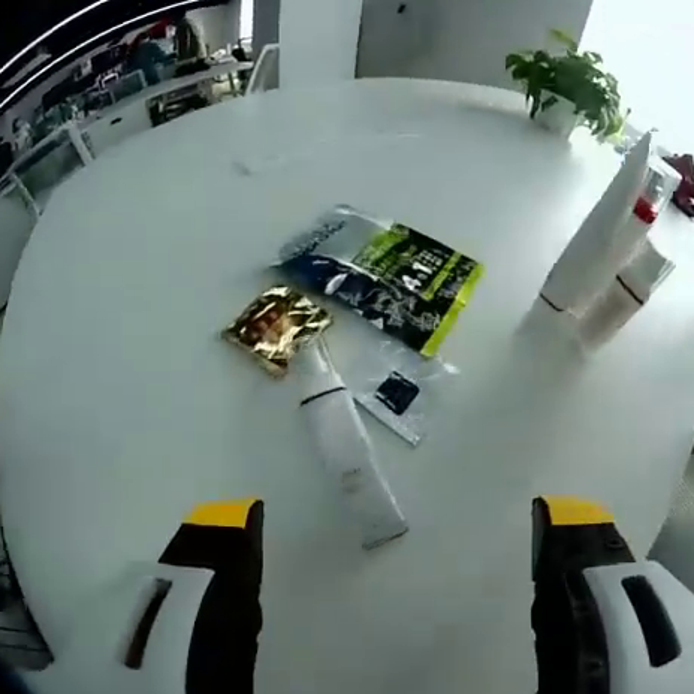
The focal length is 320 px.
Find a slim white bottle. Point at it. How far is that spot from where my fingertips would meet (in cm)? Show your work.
Where the fingertips would meet: pixel (386, 480), depth ≈ 12.4 cm
Slim white bottle: pixel (334, 419), depth ≈ 16.3 cm
Forward = object depth - fingertip depth = 16.3 - 12.4 = 3.9 cm
Right of the fingertips ≈ -2.8 cm
Down from the fingertips ≈ -1.8 cm
Total distance = √(forward² + right² + down²) = √(3.9² + (-2.8)² + (-1.8)²) = 5.1 cm
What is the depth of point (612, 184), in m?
0.13
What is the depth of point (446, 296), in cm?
24.8
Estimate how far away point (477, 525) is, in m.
0.17
